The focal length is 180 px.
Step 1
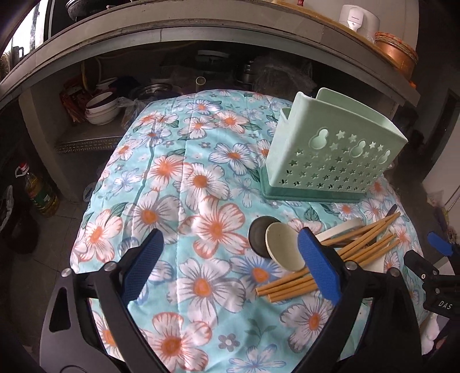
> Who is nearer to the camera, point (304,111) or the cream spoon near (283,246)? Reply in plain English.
Measured from the camera, the closer of point (304,111) and the cream spoon near (283,246) is point (304,111).
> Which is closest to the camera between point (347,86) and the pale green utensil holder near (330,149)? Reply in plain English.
Point (347,86) and the pale green utensil holder near (330,149) differ in depth, and the closer of them is the pale green utensil holder near (330,149).
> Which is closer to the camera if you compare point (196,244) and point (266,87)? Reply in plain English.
Checking point (196,244) against point (266,87), the one with less depth is point (196,244).
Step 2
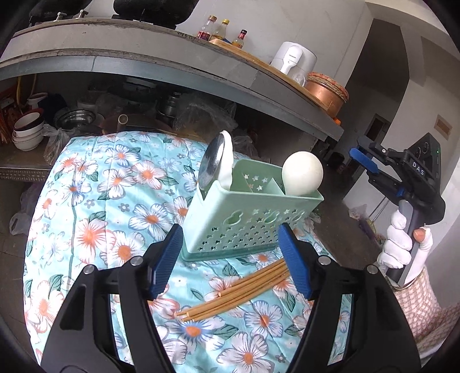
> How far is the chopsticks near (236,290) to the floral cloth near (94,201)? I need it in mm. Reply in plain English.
The distance of the chopsticks near (236,290) from the floral cloth near (94,201) is about 245 mm.
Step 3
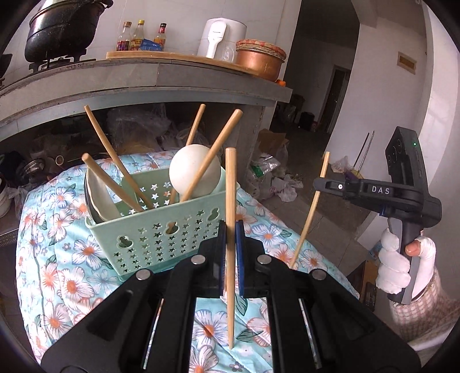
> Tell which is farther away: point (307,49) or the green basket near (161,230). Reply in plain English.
Of the two, point (307,49) and the green basket near (161,230), the farther is point (307,49).
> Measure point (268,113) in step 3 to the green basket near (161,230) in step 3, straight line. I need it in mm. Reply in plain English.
Going straight from point (268,113) in step 3 to the green basket near (161,230) in step 3 covers 1621 mm.
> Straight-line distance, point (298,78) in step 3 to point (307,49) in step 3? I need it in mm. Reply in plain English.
A straight line from point (298,78) in step 3 to point (307,49) in step 3 would be 984 mm long.
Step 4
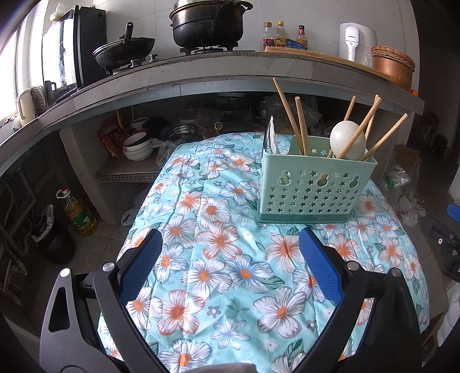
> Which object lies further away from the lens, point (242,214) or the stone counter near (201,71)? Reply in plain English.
Between point (242,214) and the stone counter near (201,71), the one lying at greater depth is the stone counter near (201,71).
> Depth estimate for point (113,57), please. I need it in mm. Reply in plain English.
The range from the camera to point (113,57) is 469 mm.
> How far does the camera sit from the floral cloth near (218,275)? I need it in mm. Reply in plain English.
The floral cloth near (218,275) is at a depth of 220 mm.
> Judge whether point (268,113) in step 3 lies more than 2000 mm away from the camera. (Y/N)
N
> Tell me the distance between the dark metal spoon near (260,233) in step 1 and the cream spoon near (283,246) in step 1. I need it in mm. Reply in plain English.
Straight-line distance, the dark metal spoon near (260,233) in step 1 to the cream spoon near (283,246) in step 1: 30 mm.
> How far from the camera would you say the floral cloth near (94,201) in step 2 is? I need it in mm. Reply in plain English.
The floral cloth near (94,201) in step 2 is at a depth of 207 mm.
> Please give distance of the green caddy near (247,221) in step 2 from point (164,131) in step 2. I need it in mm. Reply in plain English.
A straight line from the green caddy near (247,221) in step 2 to point (164,131) in step 2 would be 507 mm long.
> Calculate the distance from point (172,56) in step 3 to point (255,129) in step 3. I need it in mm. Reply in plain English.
A string stretched from point (172,56) in step 3 to point (255,129) in step 3 would measure 450 mm.
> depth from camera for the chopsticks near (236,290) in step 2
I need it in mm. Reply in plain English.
The range from the camera to the chopsticks near (236,290) in step 2 is 213 mm.
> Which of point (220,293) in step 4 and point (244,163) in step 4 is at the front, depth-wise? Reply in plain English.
Of point (220,293) in step 4 and point (244,163) in step 4, the camera is closer to point (220,293) in step 4.
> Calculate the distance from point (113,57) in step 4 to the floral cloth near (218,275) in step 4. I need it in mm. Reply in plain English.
distance from point (113,57) in step 4 to the floral cloth near (218,275) in step 4 is roughly 846 mm
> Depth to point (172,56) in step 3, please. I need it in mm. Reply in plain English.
Along the camera's viewing axis, point (172,56) in step 3 is 276 mm out.
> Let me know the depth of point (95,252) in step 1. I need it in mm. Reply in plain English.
The estimated depth of point (95,252) in step 1 from the camera is 138 mm.
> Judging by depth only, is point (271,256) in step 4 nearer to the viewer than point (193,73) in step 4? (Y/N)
Y
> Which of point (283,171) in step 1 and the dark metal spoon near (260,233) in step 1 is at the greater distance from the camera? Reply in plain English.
Of the pair point (283,171) in step 1 and the dark metal spoon near (260,233) in step 1, the one farther out is point (283,171) in step 1.
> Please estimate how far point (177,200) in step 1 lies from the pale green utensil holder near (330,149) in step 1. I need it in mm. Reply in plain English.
Measured in 3D, the distance from point (177,200) in step 1 to the pale green utensil holder near (330,149) in step 1 is 181 mm.
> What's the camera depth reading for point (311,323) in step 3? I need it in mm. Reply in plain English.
Point (311,323) in step 3 is at a depth of 47 mm.
